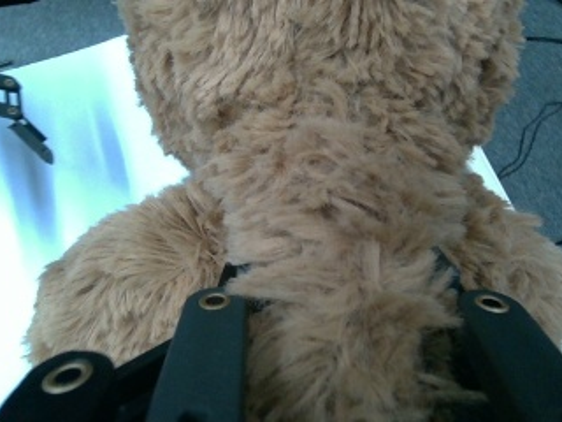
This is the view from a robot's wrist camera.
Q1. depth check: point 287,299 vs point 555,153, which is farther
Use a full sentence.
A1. Ranking point 287,299 and point 555,153 by depth, the farther comes out as point 555,153.

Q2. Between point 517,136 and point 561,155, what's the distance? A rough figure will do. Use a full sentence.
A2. Point 561,155 lies at a distance from point 517,136 of about 14 cm.

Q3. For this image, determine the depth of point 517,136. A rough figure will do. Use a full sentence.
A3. The distance from the camera to point 517,136 comes out to 111 cm.

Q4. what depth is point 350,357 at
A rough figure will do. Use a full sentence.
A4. The distance from the camera to point 350,357 comes out to 7 cm.

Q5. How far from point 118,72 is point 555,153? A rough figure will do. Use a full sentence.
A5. The real-world distance between point 555,153 and point 118,72 is approximately 119 cm.

